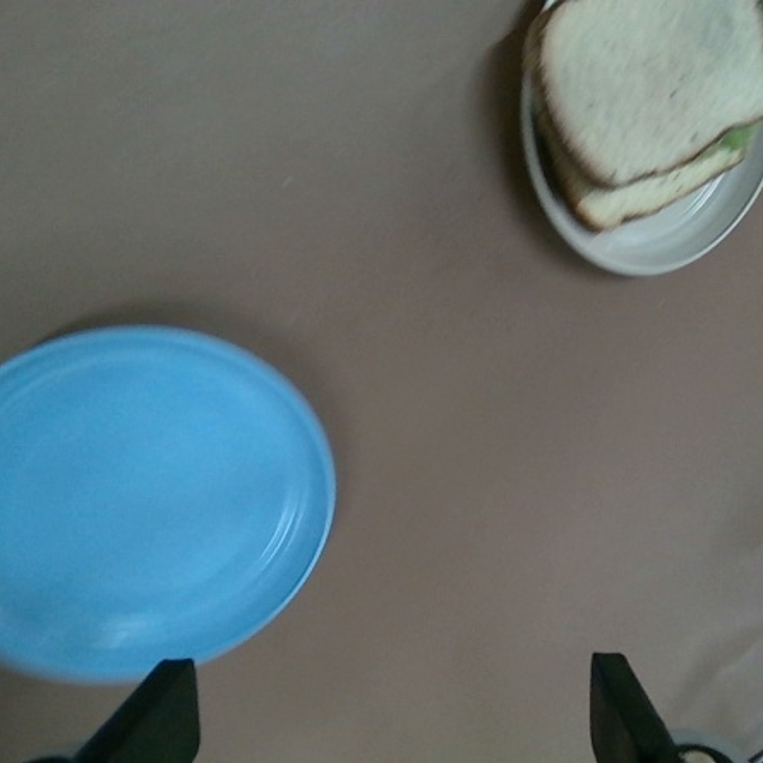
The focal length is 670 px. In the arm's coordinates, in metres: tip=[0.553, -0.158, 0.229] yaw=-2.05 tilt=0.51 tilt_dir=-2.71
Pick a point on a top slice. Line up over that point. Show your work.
Top slice: at (643, 81)
Going straight down, the gripper lands at: (249, 393)
Gap right in the picture ≈ 0.237 m
Gap up in the picture ≈ 0.151 m
Picture right, in the arm's axes = (cos(yaw), sin(yaw)) = (cos(-2.05), sin(-2.05)) = (-0.461, -0.887)
Picture up, in the arm's axes = (-sin(yaw), cos(yaw)) = (0.887, -0.461)
Move = gap right · picture right + gap up · picture up = 0.237 · (-0.461, -0.887) + 0.151 · (0.887, -0.461) = (0.025, -0.280) m
New position = tip + move = (0.553, -0.158) + (0.025, -0.280) = (0.578, -0.438) m
Length of the move = √(0.025² + (-0.280)²) = 0.281 m
Lined up already (within 0.02 m)? 0.281 ≥ 0.02, so no
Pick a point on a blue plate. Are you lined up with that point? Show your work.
Blue plate: at (117, 506)
Going straight down, the gripper lands at: (249, 393)
Gap right in the picture ≈ -0.075 m
Gap up in the picture ≈ -0.053 m
Picture right, in the arm's axes = (cos(yaw), sin(yaw)) = (cos(-2.05), sin(-2.05)) = (-0.461, -0.887)
Picture up, in the arm's axes = (-sin(yaw), cos(yaw)) = (0.887, -0.461)
Move = gap right · picture right + gap up · picture up = -0.075 · (-0.461, -0.887) + (-0.053) · (0.887, -0.461) = (-0.012, 0.091) m
New position = tip + move = (0.553, -0.158) + (-0.012, 0.091) = (0.541, -0.067) m
Length of the move = √((-0.012)² + 0.091²) = 0.092 m
Lined up (within 0.02 m)? 0.092 ≥ 0.02, so no
